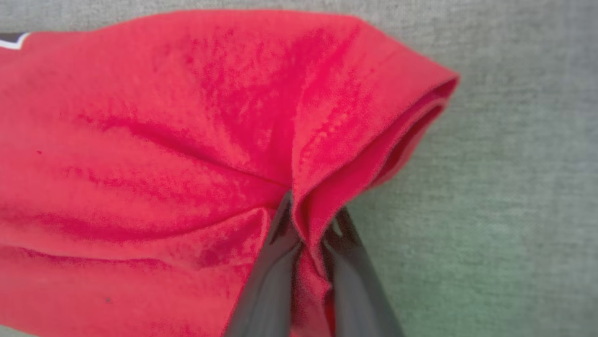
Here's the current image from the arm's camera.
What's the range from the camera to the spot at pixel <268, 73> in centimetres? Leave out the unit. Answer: 9.1
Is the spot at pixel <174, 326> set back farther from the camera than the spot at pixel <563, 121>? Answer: Yes
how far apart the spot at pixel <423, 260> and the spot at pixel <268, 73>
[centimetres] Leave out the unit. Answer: 7.4
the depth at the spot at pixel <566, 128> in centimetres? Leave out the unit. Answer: 7.8
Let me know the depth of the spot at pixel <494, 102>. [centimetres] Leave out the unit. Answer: 8.2
